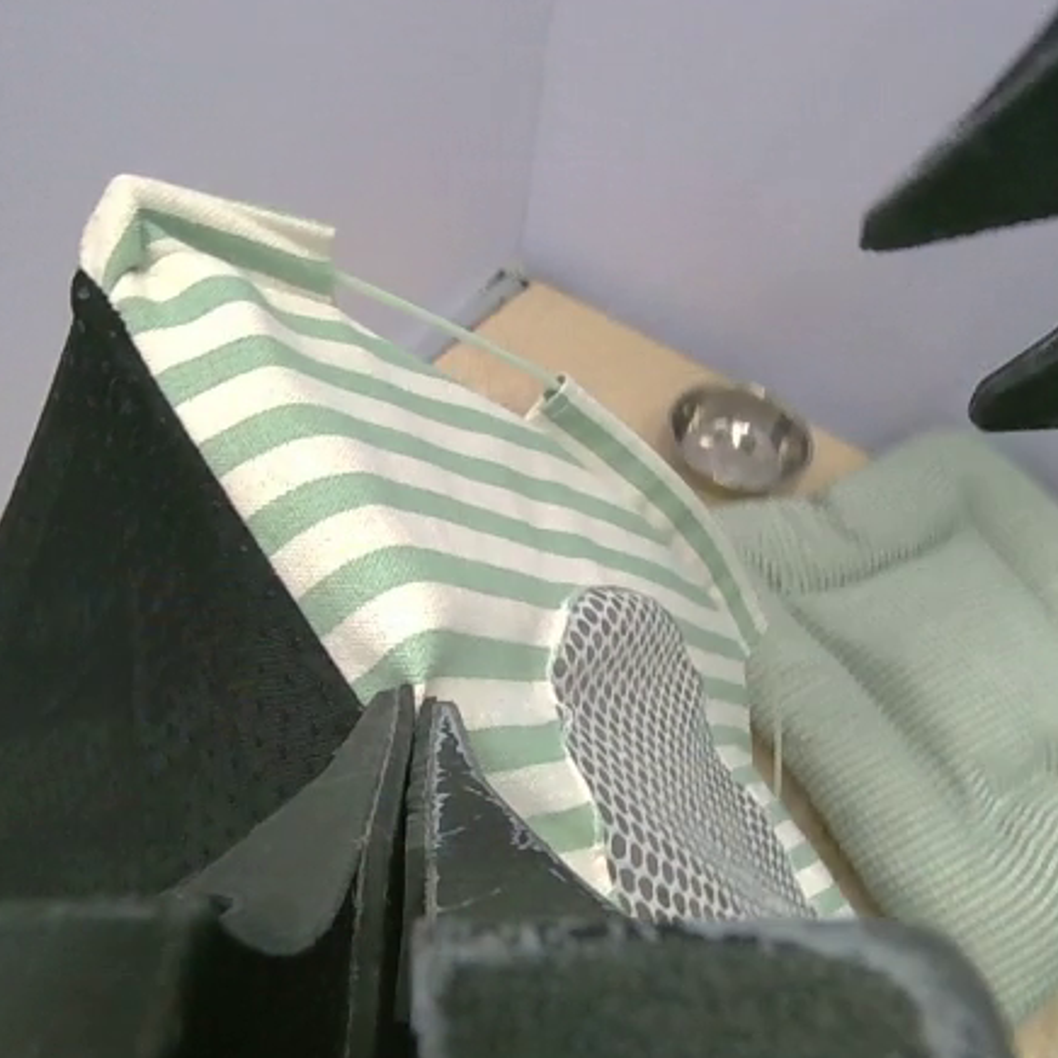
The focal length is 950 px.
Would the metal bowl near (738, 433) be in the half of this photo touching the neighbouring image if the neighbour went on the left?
no

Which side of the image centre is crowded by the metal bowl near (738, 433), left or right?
right

